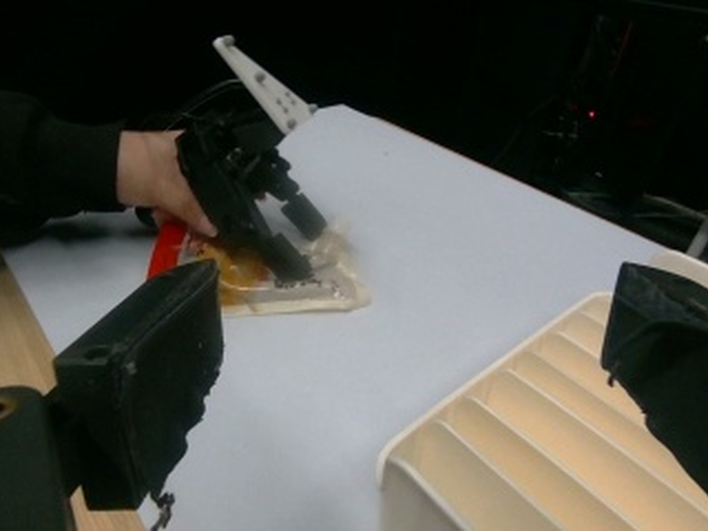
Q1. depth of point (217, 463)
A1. approximately 25.1 cm

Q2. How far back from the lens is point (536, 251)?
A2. approximately 45.1 cm

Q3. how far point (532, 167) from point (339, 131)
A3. approximately 121.0 cm

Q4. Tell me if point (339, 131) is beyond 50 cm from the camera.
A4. yes

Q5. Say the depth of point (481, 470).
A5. approximately 19.6 cm

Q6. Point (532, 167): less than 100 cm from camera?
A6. no

